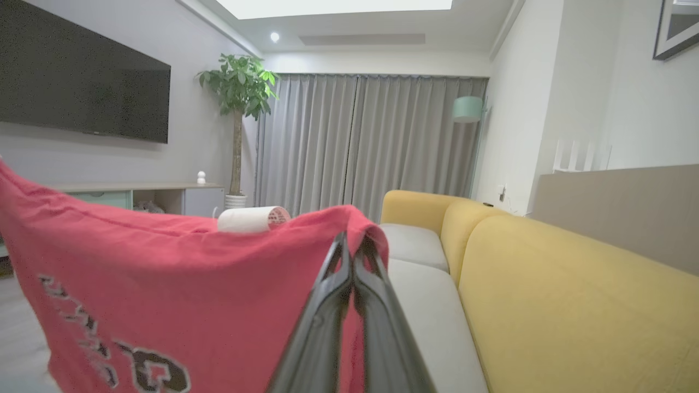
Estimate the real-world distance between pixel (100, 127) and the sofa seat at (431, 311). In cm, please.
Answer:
I'd say 252.2 cm.
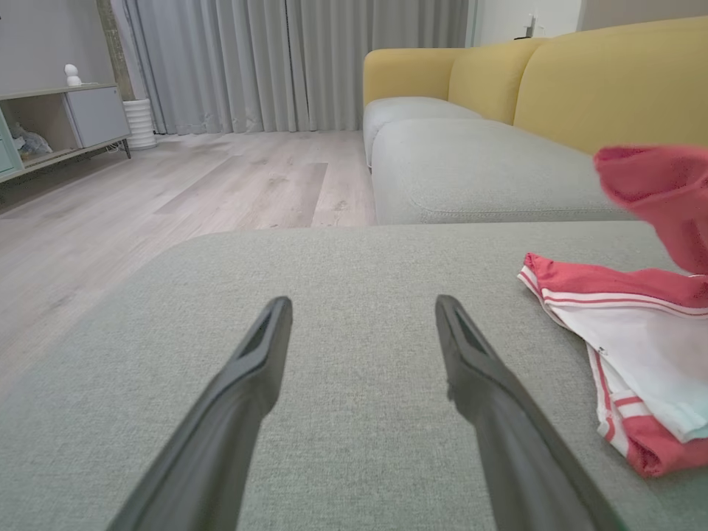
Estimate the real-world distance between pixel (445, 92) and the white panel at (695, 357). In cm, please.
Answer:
I'd say 270.8 cm.
